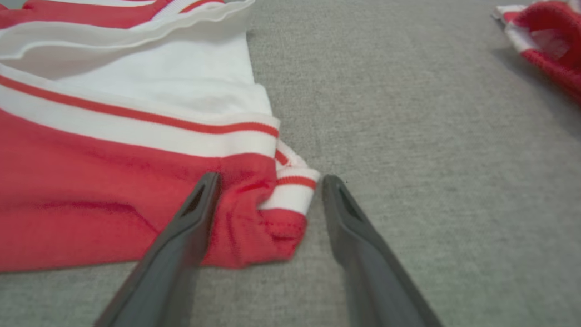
### The spot at (1, 183) is how far from the camera (centimeters)?
8.5 cm

### Give the depth of the spot at (471, 313) relative to the camera. Give it in centimeters.
7.6 cm

### In this photo, does the spot at (545, 237) lie less than 5 cm from the point the shot was taken from? Reply YES or NO.
NO

